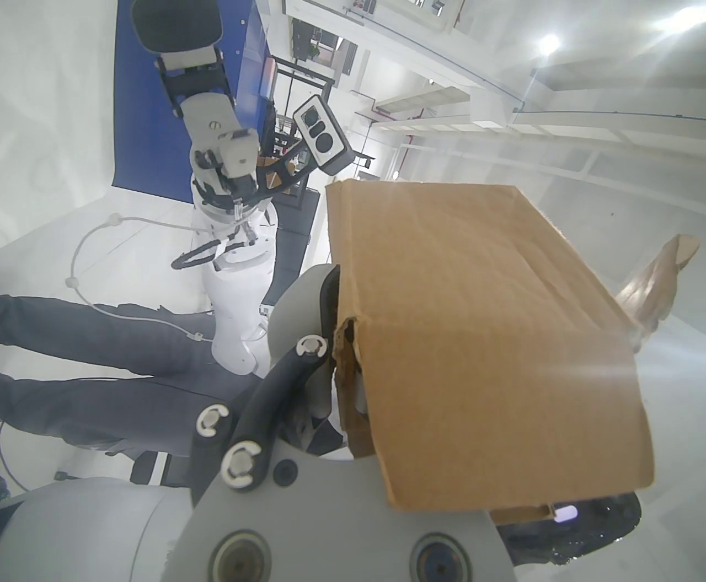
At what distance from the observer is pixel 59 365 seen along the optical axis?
3.857 ft

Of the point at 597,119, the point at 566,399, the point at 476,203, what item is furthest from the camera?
the point at 597,119

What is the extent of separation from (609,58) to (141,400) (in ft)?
19.974

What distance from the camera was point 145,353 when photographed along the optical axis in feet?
2.678

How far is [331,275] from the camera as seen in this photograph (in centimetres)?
10.5

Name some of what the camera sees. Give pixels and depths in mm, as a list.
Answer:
- box (474,341): 69 mm

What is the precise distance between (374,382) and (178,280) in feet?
11.168

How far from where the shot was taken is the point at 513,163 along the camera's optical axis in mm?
4821

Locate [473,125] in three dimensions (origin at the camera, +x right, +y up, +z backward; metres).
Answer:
(2.637, 3.336, -5.164)

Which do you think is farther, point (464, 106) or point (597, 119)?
point (464, 106)

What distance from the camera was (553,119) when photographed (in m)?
4.067

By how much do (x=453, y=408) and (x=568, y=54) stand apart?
6175 millimetres

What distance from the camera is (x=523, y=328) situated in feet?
0.234

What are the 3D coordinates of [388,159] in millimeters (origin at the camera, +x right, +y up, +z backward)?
(1323, 3841, -7620)

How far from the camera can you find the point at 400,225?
0.100m

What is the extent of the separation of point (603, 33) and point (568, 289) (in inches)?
222.69

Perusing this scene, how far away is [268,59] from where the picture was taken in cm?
77.1

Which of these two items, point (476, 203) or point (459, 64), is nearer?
point (476, 203)
